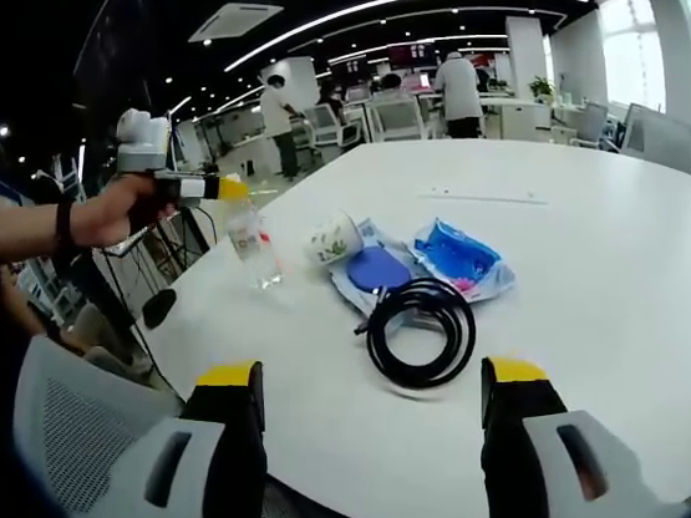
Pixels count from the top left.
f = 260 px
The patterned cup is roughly eight centimetres across.
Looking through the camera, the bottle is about thirty-four centimetres away.
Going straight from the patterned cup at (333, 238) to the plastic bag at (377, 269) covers eight centimetres.
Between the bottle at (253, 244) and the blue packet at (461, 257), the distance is twenty-nine centimetres.
